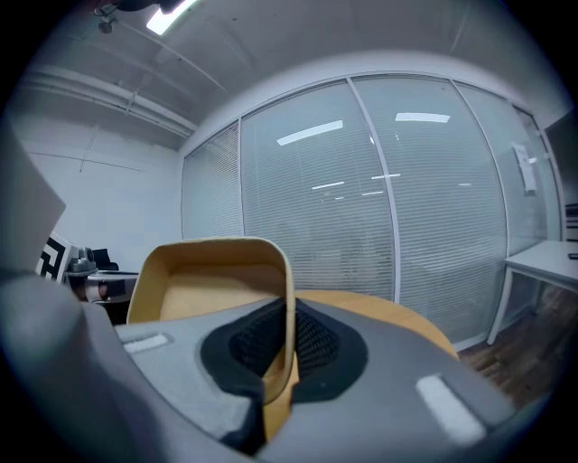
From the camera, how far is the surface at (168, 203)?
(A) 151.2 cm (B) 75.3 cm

A

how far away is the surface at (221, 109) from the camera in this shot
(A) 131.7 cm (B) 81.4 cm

A

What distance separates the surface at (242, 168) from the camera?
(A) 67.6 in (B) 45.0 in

B

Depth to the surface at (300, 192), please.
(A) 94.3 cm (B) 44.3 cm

A

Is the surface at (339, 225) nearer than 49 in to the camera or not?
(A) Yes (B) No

A

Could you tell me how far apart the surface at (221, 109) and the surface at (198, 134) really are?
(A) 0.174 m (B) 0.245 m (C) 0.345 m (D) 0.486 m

D

